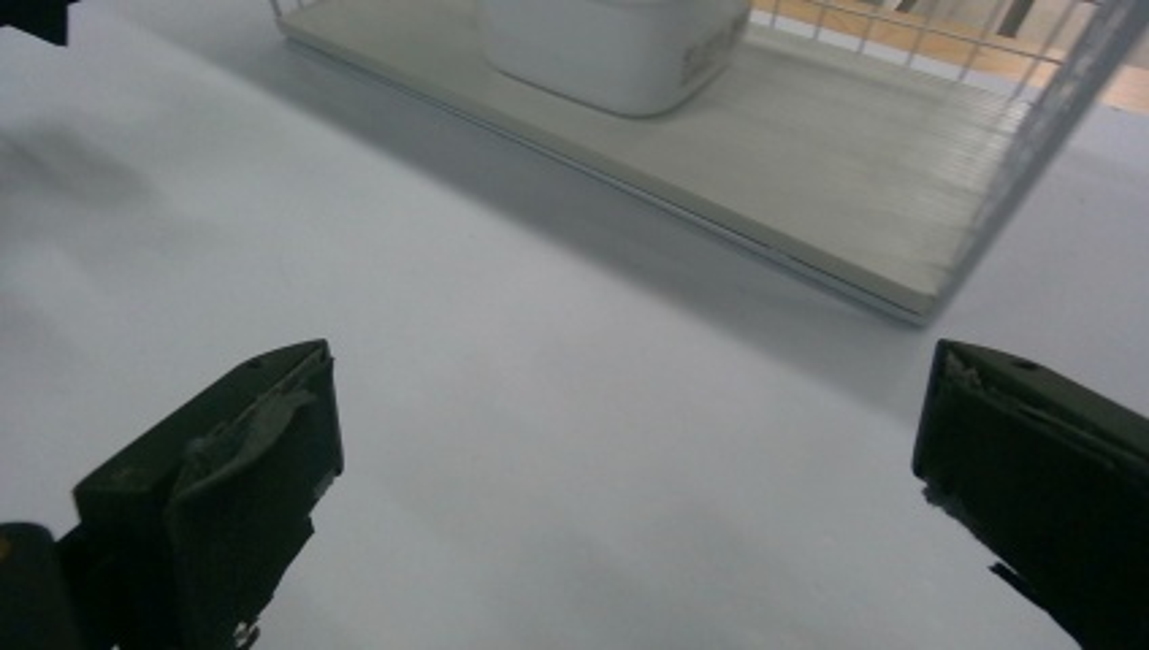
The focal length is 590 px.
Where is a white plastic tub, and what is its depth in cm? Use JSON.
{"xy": [624, 55], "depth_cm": 25.0}
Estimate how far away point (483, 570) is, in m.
0.166
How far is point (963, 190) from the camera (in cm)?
23.8
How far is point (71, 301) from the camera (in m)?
0.235
